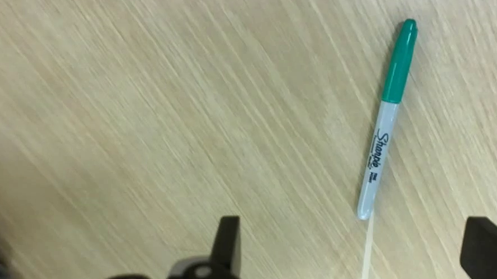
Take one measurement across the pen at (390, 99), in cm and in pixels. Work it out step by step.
True size ≈ 13.7 cm
Edge pixels: (361, 219), (411, 19)
Apparent size = sqrt((411 - 361)^2 + (219 - 19)^2) = 206 px
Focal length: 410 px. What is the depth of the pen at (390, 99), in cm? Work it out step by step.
Depth = focal length * true size / apparent size = 410 * 13.7 / 206 = 27.3 cm
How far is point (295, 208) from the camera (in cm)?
30.3
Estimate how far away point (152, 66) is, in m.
0.267
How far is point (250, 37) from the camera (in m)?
0.261
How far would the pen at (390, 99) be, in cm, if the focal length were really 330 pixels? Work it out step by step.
Depth = focal length * true size / apparent size = 330 * 13.7 / 206 = 21.9 cm
